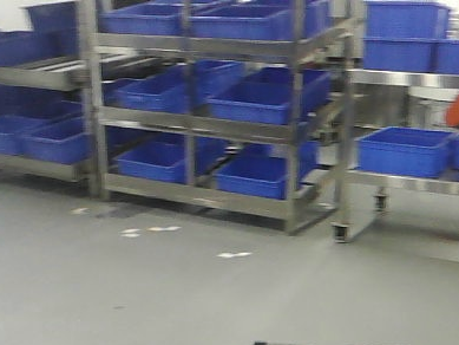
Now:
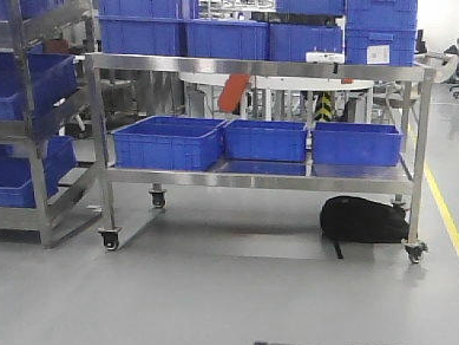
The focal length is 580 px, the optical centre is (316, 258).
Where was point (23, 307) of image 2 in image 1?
[273, 280]
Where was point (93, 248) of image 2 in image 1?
[325, 239]
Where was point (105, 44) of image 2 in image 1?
[366, 61]
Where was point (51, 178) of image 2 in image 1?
[299, 177]
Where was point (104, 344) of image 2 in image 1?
[340, 318]
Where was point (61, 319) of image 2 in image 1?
[304, 293]
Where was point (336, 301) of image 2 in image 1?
out of view
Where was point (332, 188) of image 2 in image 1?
out of view
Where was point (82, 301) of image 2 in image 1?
[319, 281]
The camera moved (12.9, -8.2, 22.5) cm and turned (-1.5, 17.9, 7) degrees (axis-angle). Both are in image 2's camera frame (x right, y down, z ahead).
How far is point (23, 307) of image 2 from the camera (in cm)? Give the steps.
Match in image 1: (273, 280)
Lens distortion: small
Without the rotation = (273, 280) rotated by (1.5, -17.9, -7) degrees = (83, 283)
Shift in x = 83 - 23 = 60 px
Pixels from centre = 83 - 316 = -233 px
Depth = (focal length * move right - pixels from centre * move ahead) / shift = (580 * 12.9 - (-233) * 22.5) / 60 = (7482 - (-5242.5)) / 60 = 12724.5 / 60 = 212.1 cm
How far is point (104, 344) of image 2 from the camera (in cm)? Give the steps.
Match in image 1: (340, 318)
Lens distortion: small
Without the rotation = (340, 318) rotated by (1.5, -17.9, -7) degrees = (162, 312)
Shift in x = 162 - 104 = 58 px
Pixels from centre = 162 - 316 = -154 px
Depth = (focal length * move right - pixels from centre * move ahead) / shift = (580 * 12.9 - (-154) * 22.5) / 58 = (7482 - (-3465)) / 58 = 10947 / 58 = 188.7 cm
